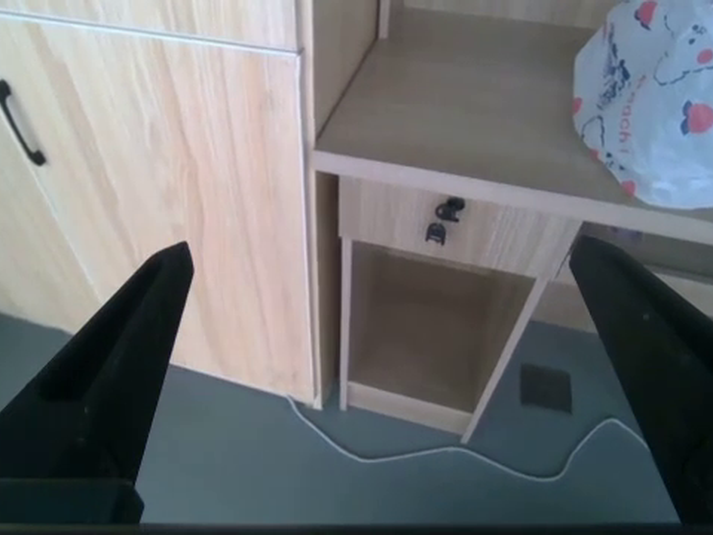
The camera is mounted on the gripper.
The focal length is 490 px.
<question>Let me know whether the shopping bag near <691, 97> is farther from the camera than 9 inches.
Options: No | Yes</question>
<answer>Yes</answer>
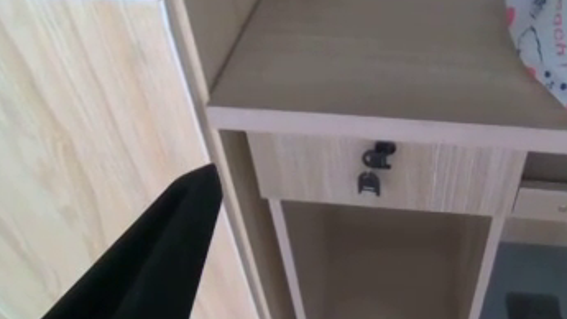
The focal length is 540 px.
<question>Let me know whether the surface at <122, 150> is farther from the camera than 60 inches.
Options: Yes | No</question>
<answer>No</answer>
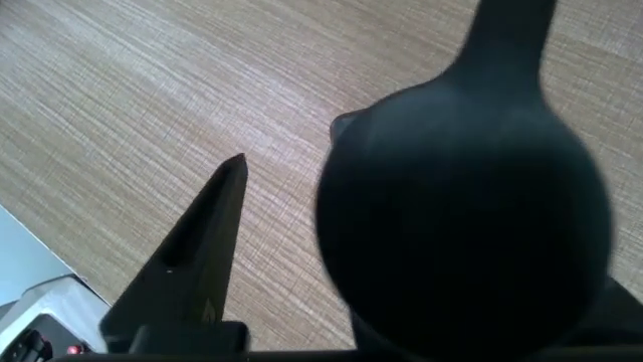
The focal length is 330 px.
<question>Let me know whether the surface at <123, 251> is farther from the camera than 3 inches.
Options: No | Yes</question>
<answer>Yes</answer>
